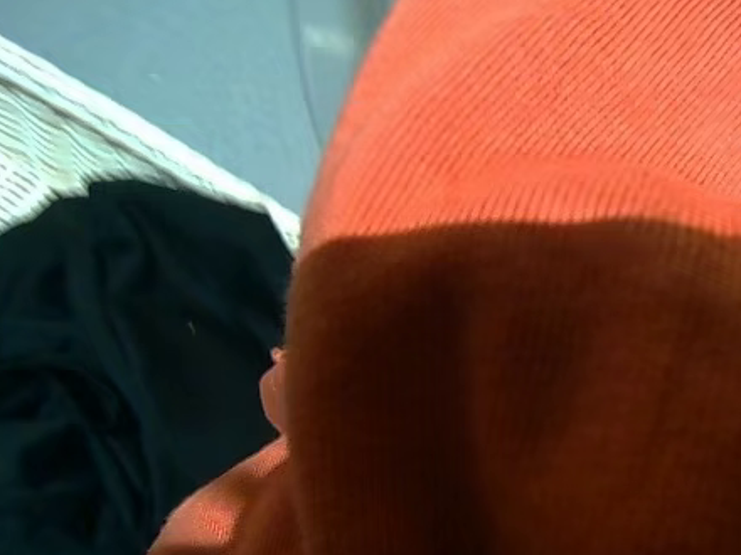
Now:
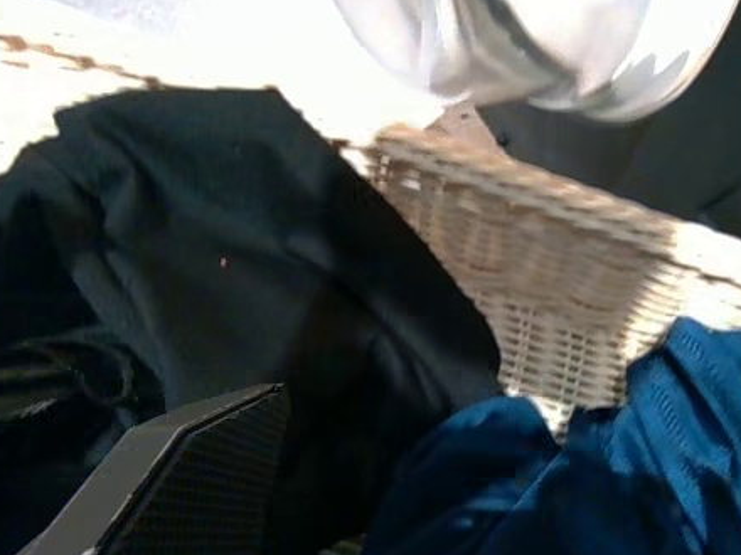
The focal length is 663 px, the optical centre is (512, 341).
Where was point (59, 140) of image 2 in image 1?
[89, 207]
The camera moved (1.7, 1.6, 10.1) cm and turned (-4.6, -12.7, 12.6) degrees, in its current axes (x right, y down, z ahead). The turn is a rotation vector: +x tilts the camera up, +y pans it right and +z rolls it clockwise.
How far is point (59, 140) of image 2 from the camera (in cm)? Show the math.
Same point in image 1: (89, 207)
Lens distortion: small
Without the rotation = (89, 207) rotated by (4.6, 12.7, -12.6) degrees = (246, 241)
Disparity in x = 246 - 59 = 187 px
Pixels from centre = 246 - 512 = -266 px
Depth = (focal length · move right - pixels from centre · move ahead) / disparity = (663 · 1.7 - (-266) · 10.1) / 187 = (1127.1 - (-2686.6)) / 187 = 3813.7 / 187 = 20.4 cm
